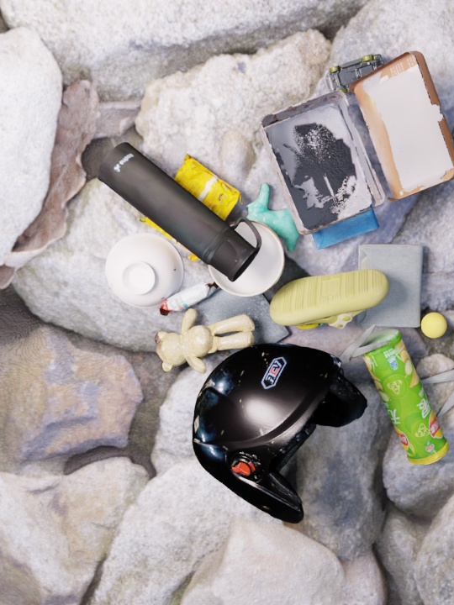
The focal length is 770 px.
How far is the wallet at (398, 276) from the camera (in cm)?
120.3
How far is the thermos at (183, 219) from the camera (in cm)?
110.0
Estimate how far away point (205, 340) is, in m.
1.15
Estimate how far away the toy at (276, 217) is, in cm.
117.0
